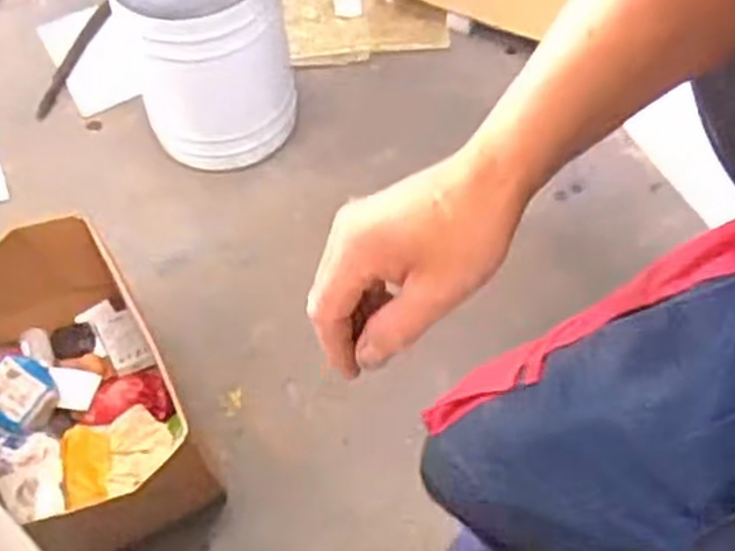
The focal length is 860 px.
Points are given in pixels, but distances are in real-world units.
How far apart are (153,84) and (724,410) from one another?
121.8cm

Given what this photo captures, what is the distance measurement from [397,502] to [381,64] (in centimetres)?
98.0

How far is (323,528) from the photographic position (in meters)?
1.291

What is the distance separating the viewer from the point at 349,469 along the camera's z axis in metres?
1.311

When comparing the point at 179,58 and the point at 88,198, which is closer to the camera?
the point at 179,58

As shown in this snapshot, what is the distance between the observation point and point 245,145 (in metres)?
1.691

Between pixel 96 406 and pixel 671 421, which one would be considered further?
pixel 96 406

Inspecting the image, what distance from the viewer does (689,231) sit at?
1736mm

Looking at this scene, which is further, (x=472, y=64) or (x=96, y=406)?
(x=472, y=64)

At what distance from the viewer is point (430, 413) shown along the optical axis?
80.9 centimetres

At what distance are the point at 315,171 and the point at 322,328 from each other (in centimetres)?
127.1

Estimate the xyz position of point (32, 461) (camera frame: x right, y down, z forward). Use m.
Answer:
(-0.540, 0.299, 1.344)

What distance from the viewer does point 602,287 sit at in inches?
69.03

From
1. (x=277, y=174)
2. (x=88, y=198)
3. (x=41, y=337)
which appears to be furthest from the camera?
(x=88, y=198)

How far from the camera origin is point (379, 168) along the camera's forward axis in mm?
1702

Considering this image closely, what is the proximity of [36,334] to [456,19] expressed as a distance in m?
1.093

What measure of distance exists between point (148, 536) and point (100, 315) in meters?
0.438

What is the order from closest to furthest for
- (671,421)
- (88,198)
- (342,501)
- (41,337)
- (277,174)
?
(671,421), (342,501), (41,337), (277,174), (88,198)

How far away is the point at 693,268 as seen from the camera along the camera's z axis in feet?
1.828

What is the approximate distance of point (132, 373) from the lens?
1.443m

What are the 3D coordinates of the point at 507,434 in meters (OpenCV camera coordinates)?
(0.112, 0.129, 0.692)

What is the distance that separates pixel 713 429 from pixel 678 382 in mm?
37

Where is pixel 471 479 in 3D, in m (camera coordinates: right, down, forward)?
(0.091, 0.179, 0.747)
